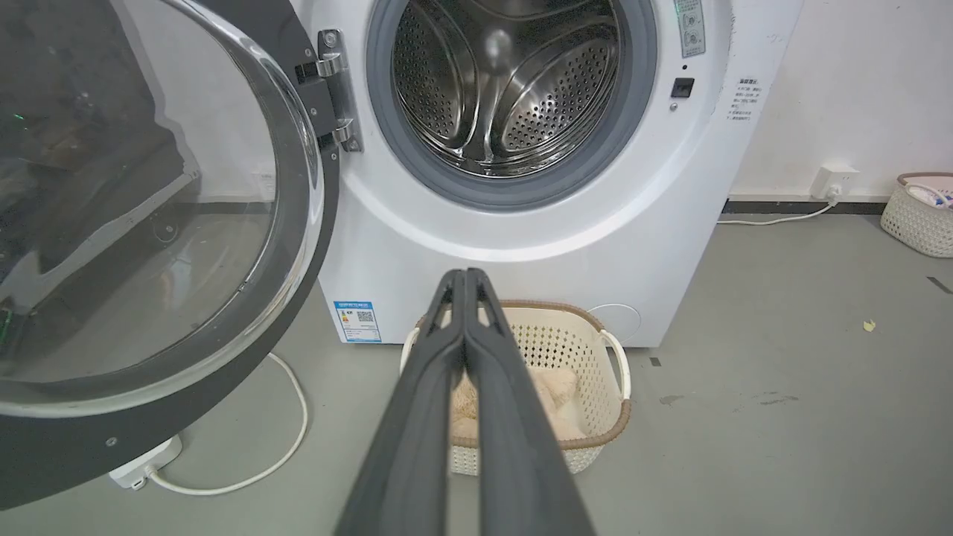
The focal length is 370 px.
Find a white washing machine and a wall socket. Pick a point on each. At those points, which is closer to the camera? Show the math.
White washing machine: pixel (501, 184), depth ≈ 53.5 cm
Wall socket: pixel (835, 176), depth ≈ 98.6 cm
Compare the depths: 53.5 < 98.6
Closer to the camera: white washing machine
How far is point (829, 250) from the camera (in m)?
0.945
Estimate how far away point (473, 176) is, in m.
0.537
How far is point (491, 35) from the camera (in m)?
0.712
